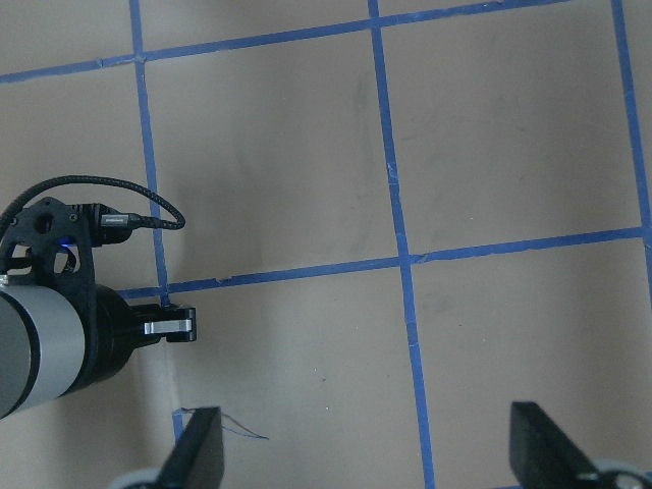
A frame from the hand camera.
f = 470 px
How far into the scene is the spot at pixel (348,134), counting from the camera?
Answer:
0.474 m
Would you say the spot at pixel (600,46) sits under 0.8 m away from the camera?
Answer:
yes
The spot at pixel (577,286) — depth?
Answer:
0.464 m
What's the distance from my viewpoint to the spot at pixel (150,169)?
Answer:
0.483 m
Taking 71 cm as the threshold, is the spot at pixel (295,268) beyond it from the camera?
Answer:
no
